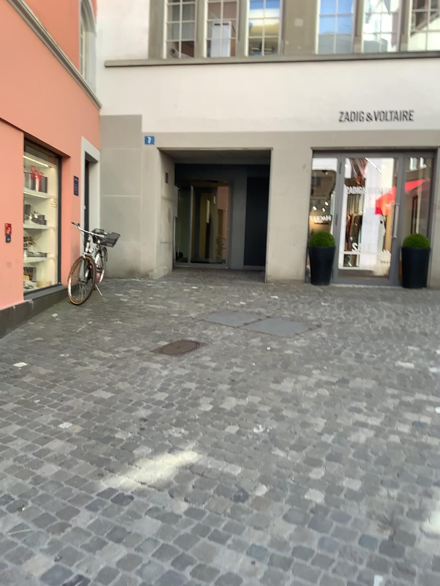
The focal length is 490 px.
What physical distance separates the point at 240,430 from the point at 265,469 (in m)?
0.46

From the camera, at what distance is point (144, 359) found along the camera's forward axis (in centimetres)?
437

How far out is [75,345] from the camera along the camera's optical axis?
4750mm

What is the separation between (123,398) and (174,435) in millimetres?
697

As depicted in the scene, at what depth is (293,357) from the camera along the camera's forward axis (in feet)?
14.6

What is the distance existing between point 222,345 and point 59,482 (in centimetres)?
251

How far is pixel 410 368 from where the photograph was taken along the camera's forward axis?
13.5ft

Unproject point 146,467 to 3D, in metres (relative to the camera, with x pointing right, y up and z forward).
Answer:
(-0.39, -0.93, 2.59)

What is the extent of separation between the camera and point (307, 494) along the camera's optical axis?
2.36m

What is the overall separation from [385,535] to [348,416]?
1167 mm

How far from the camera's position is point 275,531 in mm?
2096

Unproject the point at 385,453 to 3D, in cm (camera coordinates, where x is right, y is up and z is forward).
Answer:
(92, -91, 274)

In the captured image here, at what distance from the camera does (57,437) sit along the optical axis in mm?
2918

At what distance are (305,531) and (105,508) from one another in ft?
2.96

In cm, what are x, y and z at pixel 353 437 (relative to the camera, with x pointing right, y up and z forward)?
(79, -87, 293)

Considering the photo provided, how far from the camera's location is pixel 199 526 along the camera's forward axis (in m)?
2.12

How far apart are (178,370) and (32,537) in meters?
2.12

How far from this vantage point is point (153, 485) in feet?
7.95
